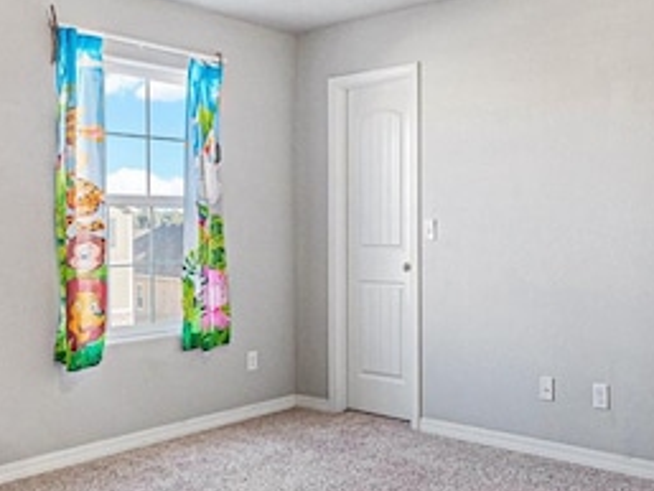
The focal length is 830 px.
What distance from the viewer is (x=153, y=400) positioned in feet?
15.6

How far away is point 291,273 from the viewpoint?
217 inches

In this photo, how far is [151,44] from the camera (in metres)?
4.70

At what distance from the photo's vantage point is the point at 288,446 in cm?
454

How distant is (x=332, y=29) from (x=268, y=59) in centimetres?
45

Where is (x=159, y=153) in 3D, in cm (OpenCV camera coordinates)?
(-94, -53, 489)

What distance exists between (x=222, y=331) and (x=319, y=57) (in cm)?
185

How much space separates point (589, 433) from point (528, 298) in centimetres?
76

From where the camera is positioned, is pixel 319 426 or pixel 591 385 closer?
pixel 591 385

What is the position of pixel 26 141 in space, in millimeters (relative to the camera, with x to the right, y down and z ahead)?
(-1435, -509, 4218)

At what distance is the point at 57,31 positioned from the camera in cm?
428

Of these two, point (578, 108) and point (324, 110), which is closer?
point (578, 108)

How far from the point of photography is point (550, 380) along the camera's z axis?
4.19 metres

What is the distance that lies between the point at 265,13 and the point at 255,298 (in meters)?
1.75

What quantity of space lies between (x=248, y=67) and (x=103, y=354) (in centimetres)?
196

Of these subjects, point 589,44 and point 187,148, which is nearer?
point 589,44

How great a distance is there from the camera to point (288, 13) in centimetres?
501

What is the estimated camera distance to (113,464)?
4343 mm

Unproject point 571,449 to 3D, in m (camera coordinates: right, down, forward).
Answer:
(1.25, 1.04, 4.09)

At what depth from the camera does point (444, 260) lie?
15.5 ft

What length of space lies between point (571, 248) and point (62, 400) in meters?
2.69
